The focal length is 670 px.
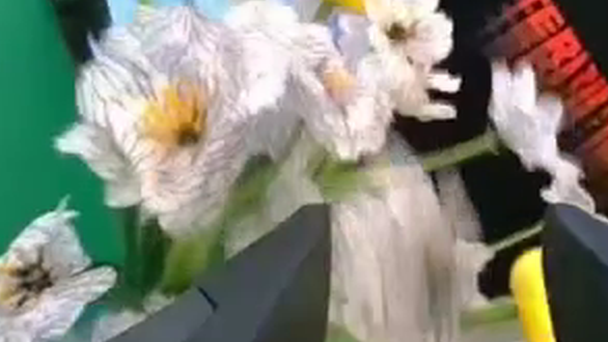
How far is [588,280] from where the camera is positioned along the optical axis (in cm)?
7.7

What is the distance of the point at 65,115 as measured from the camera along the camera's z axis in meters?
0.512

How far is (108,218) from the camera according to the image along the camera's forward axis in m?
0.494

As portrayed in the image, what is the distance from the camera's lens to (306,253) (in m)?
0.088
